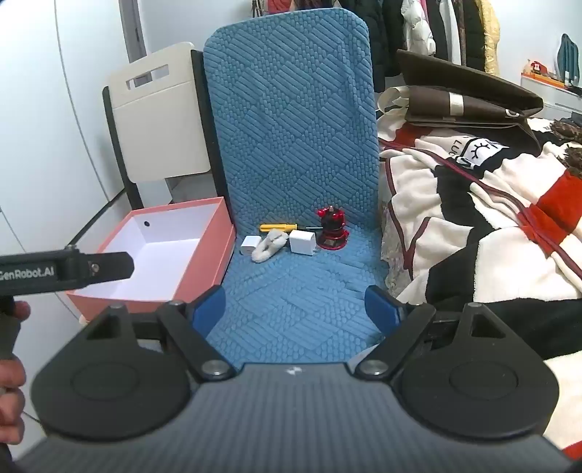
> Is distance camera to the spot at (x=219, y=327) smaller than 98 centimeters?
yes
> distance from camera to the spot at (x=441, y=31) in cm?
96.7 centimeters
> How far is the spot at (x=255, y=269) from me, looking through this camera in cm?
58.3 centimeters
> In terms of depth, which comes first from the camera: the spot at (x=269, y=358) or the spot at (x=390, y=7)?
the spot at (x=269, y=358)
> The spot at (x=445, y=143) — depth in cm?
49.0 centimeters
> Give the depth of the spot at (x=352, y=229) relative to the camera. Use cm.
64.5 centimeters
